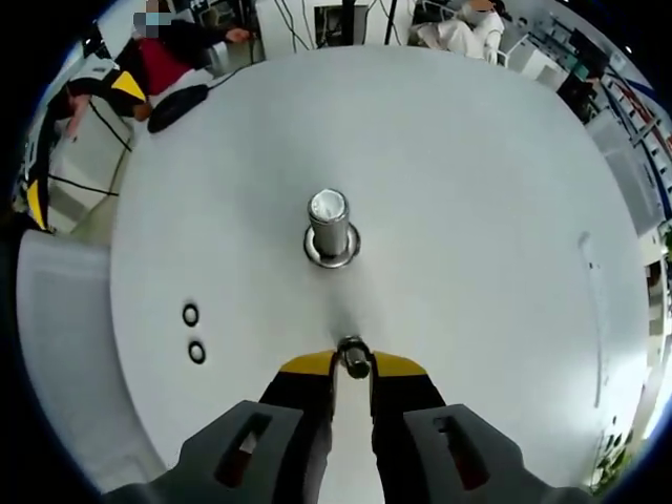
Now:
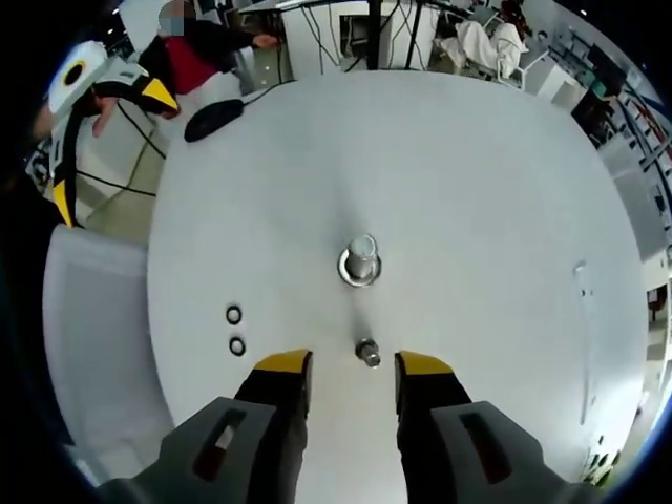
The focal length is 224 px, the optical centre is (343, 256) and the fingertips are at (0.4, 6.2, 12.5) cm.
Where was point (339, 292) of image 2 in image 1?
[311, 278]
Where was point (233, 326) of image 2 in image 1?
[191, 328]
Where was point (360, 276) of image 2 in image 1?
[334, 254]
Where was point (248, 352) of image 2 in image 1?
[209, 358]
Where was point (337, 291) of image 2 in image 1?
[309, 277]
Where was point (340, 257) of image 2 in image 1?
[307, 235]
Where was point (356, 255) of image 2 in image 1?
[322, 220]
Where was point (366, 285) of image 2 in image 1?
[344, 265]
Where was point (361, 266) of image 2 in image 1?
[334, 240]
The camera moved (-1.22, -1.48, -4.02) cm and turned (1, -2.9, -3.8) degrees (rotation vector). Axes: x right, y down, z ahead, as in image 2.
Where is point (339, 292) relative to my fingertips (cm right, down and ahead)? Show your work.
In image 1: (311, 278)
Lens distortion: small
Without the rotation = (311, 278) rotated by (-1, 2.9, 3.8) degrees = (321, 280)
Disparity in x = 321 - 339 = -18 px
Pixels from centre = 321 - 343 = -22 px
Depth = (focal length · move right - pixels from centre · move ahead) / disparity = (224 · (-1.22) - (-22) · (-4.02)) / (-18) = (-273.28 - 88.44) / (-18) = -361.72 / (-18) = 20.1 cm
Right of the camera = (x - centre x) · depth / focal length = (339 - 343) · 20.1 / 224 = -0.4 cm
Down from the camera = (y - centre y) · depth / focal length = (292 - 256) · 20.1 / 224 = 3.2 cm
Offset = (right, down, depth) - fingertips = (-0.4, 3.2, 20.1) - (0.4, 6.2, 12.5) = (-0.8, -3.0, 7.6) cm
Between the fingers? no
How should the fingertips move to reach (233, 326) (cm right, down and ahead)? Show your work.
In image 1: (191, 328)
Lens distortion: too large to triangulate
Depth ≈ 18.6 cm
Right of the camera ≈ -10.3 cm
Down from the camera ≈ 6.6 cm
Offset = (right, down, depth) - fingertips = (-10.3, 6.6, 18.6) - (0.4, 6.2, 12.5) = (-10.7, 0.4, 6.1) cm
Between the fingers? no
